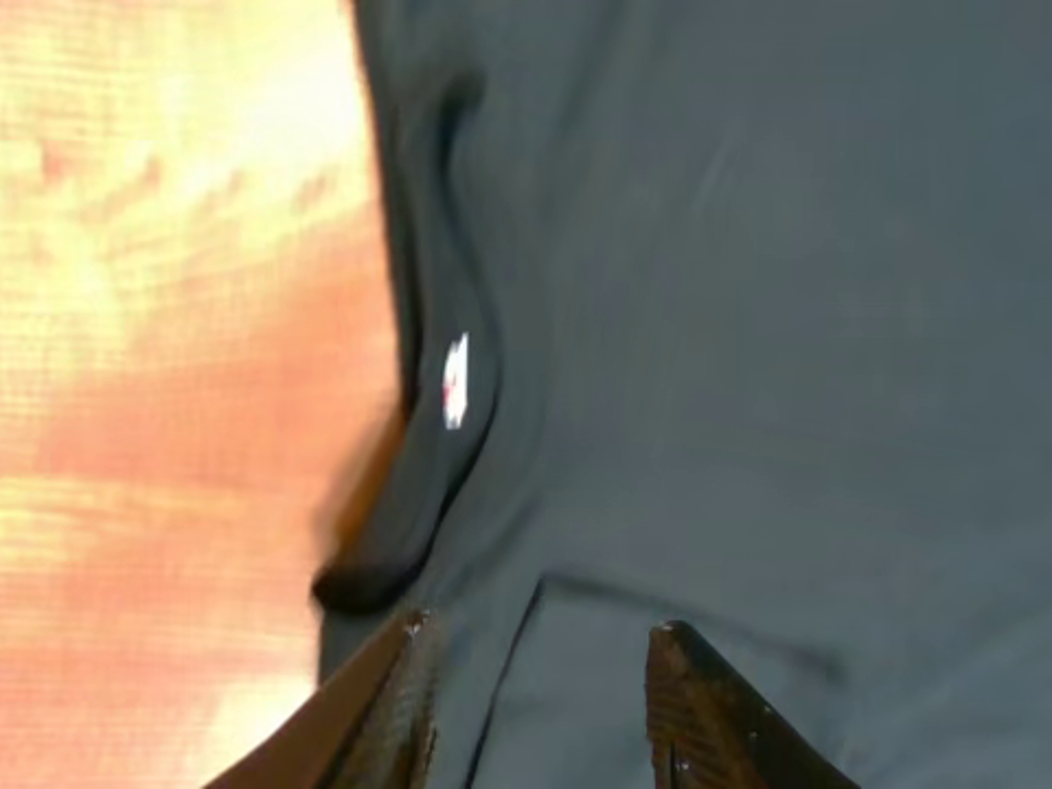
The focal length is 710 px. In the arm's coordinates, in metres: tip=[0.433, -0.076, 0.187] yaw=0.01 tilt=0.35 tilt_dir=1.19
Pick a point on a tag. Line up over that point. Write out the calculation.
Tag: at (454, 378)
Going straight down, the gripper lands at: (479, 418)
Gap right in the image: about -0.010 m
Gap up in the image: about 0.016 m
Image right, in the arm's axes = (cos(yaw), sin(yaw)) = (cos(0.01), sin(0.01)) = (1.000, 0.010)
Image up, in the arm's axes = (-sin(yaw), cos(yaw)) = (-0.010, 1.000)
Move = gap right * image right + gap up * image up = -0.010 * (1.000, 0.010) + 0.016 * (-0.010, 1.000) = (-0.010, 0.016) m
Target = tip + move = (0.433, -0.076) + (-0.010, 0.016) = (0.423, -0.060) m
Distance to move = sqrt((-0.010)^2 + 0.016^2) = 0.019 m
Lined up before moving (within 0.02 m)? 0.019 < 0.02, so yes
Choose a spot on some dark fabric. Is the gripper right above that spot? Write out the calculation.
Dark fabric: at (833, 329)
Going straight down, the gripper lands at: (479, 418)
Gap right in the image: about 0.147 m
Gap up in the image: about 0.037 m
Image right, in the arm's axes = (cos(yaw), sin(yaw)) = (cos(0.01), sin(0.01)) = (1.000, 0.010)
Image up, in the arm's axes = (-sin(yaw), cos(yaw)) = (-0.010, 1.000)
Move = gap right * image right + gap up * image up = 0.147 * (1.000, 0.010) + 0.037 * (-0.010, 1.000) = (0.147, 0.038) m
Target = tip + move = (0.433, -0.076) + (0.147, 0.038) = (0.580, -0.038) m
Distance to move = sqrt(0.147^2 + 0.038^2) = 0.152 m
Lined up (within 0.02 m)? 0.152 >= 0.02, so no
